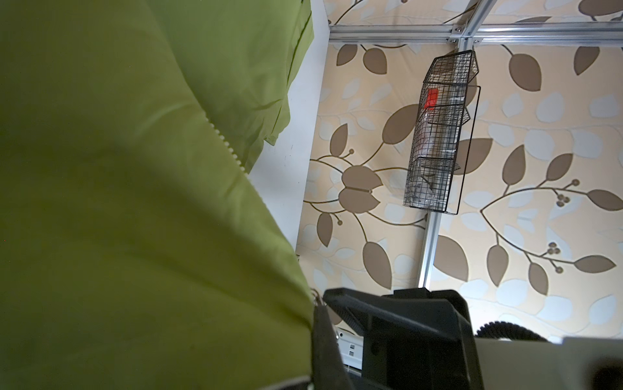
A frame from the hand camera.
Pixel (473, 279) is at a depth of 25.5 inches.
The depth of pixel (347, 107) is 29.8 inches.
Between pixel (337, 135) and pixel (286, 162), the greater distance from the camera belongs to pixel (337, 135).
